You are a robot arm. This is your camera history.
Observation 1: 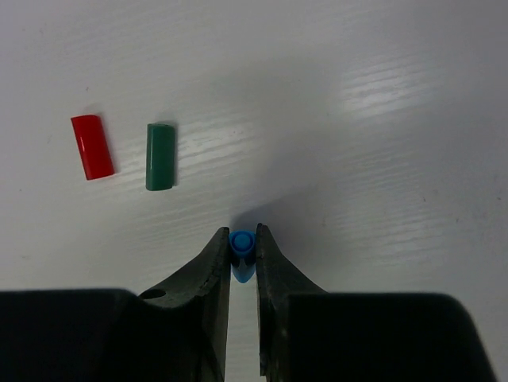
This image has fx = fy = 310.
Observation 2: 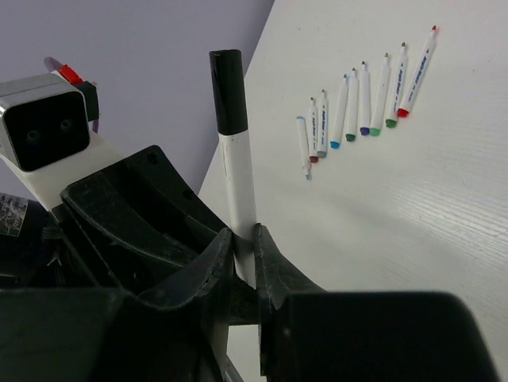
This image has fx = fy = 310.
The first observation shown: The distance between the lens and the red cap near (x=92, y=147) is 15.0 cm.
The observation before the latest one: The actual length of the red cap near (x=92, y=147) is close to 3.1 cm.
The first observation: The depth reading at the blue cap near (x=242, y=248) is 12.8 cm.
